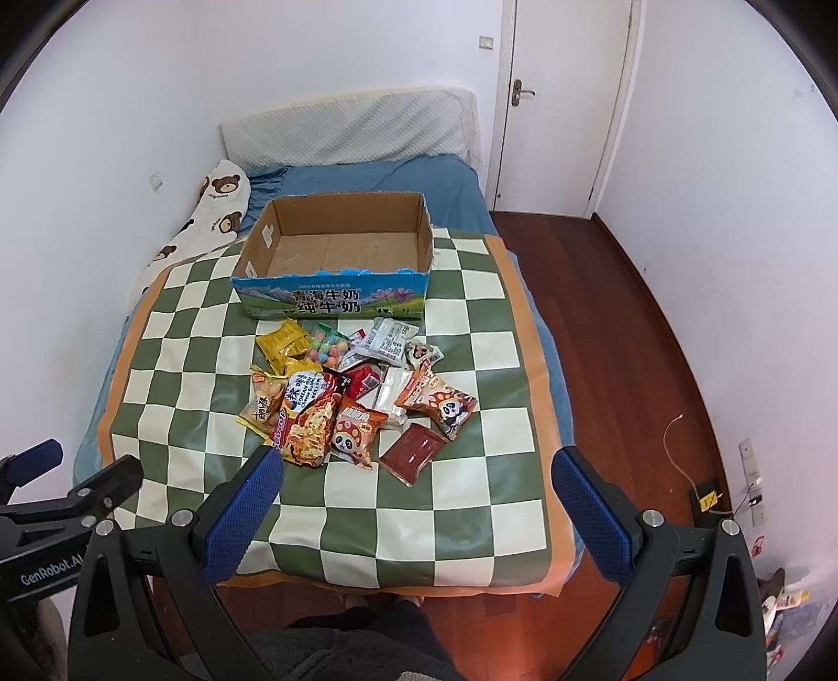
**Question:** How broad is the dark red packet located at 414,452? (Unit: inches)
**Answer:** 2.1 in, roughly.

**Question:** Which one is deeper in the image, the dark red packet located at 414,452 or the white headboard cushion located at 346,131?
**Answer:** The white headboard cushion, I'd say.

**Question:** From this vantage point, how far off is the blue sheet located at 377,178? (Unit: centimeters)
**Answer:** That's 144.8 cm.

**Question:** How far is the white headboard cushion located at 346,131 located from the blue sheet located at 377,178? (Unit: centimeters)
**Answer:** That's roughly 40.8 cm.

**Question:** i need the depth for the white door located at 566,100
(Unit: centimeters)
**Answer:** The camera is 131.1 cm from the white door located at 566,100.

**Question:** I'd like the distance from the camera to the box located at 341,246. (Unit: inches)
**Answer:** It's about 23.4 in away.

